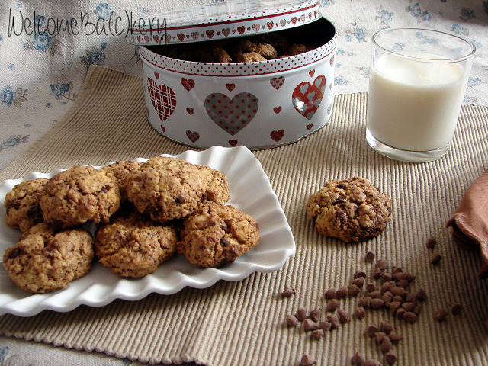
the glass of milk at [416, 92] camera range:
0.518 metres
the glass of milk at [416, 92]_width:
0.070 metres
